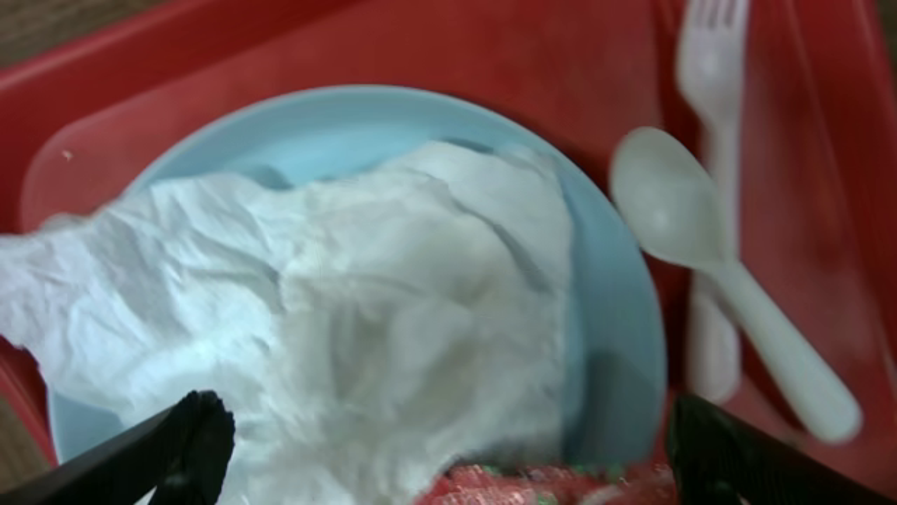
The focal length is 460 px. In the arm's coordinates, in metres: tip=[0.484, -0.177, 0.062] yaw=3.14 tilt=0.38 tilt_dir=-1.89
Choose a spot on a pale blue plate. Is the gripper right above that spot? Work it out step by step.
Pale blue plate: at (615, 323)
Where the gripper would land: (425, 340)
Gap right in the picture ~ 0.066 m
Gap up in the picture ~ 0.005 m
Picture right, in the arm's axes = (cos(yaw), sin(yaw)) = (cos(3.14), sin(3.14)) = (-1.000, 0.002)
Picture up, in the arm's axes = (-sin(yaw), cos(yaw)) = (-0.002, -1.000)
Move = gap right * picture right + gap up * picture up = 0.066 * (-1.000, 0.002) + 0.005 * (-0.002, -1.000) = (-0.066, -0.005) m
Goal = tip + move = (0.484, -0.177) + (-0.066, -0.005) = (0.418, -0.182) m
Distance to move = sqrt((-0.066)**2 + (-0.005)**2) = 0.066 m
Lined up (within 0.02 m)? 0.066 >= 0.02, so no
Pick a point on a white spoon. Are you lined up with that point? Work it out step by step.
White spoon: at (679, 204)
Where the gripper would land: (425, 340)
Gap right in the picture ~ 0.083 m
Gap up in the picture ~ 0.045 m
Picture right, in the arm's axes = (cos(yaw), sin(yaw)) = (cos(3.14), sin(3.14)) = (-1.000, 0.002)
Picture up, in the arm's axes = (-sin(yaw), cos(yaw)) = (-0.002, -1.000)
Move = gap right * picture right + gap up * picture up = 0.083 * (-1.000, 0.002) + 0.045 * (-0.002, -1.000) = (-0.083, -0.045) m
Goal = tip + move = (0.484, -0.177) + (-0.083, -0.045) = (0.401, -0.222) m
Distance to move = sqrt((-0.083)**2 + (-0.045)**2) = 0.094 m
Lined up (within 0.02 m)? 0.094 >= 0.02, so no
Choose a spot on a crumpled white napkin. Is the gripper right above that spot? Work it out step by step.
Crumpled white napkin: at (351, 309)
Where the gripper would land: (425, 340)
Gap right in the picture ~ -0.024 m
Gap up in the picture ~ 0.011 m
Picture right, in the arm's axes = (cos(yaw), sin(yaw)) = (cos(3.14), sin(3.14)) = (-1.000, 0.002)
Picture up, in the arm's axes = (-sin(yaw), cos(yaw)) = (-0.002, -1.000)
Move = gap right * picture right + gap up * picture up = -0.024 * (-1.000, 0.002) + 0.011 * (-0.002, -1.000) = (0.024, -0.011) m
Goal = tip + move = (0.484, -0.177) + (0.024, -0.011) = (0.508, -0.188) m
Distance to move = sqrt(0.024**2 + (-0.011)**2) = 0.026 m
Lined up (within 0.02 m)? 0.026 >= 0.02, so no
